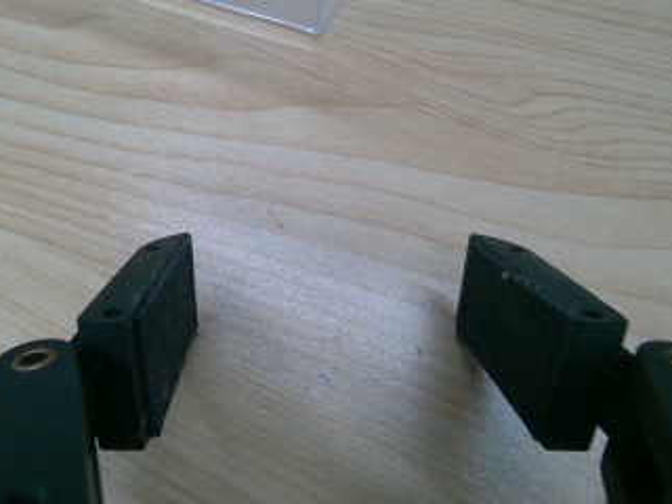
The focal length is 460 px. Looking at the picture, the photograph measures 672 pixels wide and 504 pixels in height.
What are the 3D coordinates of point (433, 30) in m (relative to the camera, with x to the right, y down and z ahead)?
(0.034, -0.079, 0.166)

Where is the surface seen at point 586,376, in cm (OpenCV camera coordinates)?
(3.6, 1.8, 6.9)

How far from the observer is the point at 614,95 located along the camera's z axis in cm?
15.8

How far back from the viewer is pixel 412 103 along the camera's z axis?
0.484ft

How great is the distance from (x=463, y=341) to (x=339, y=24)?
0.12 metres

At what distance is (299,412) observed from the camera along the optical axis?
0.10m

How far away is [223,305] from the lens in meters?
0.11

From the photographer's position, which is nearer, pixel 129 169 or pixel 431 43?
pixel 129 169

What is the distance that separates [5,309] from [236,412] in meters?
0.06

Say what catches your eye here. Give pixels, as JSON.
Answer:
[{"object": "rack", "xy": [278, 13]}]

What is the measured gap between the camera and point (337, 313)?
110mm

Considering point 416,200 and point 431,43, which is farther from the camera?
point 431,43

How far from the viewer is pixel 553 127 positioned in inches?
5.84

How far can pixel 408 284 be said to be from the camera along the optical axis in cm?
11.6

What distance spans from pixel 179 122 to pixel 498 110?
10.0cm

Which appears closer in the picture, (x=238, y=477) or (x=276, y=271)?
(x=238, y=477)

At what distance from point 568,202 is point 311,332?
82mm

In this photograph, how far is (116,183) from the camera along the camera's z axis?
0.12m
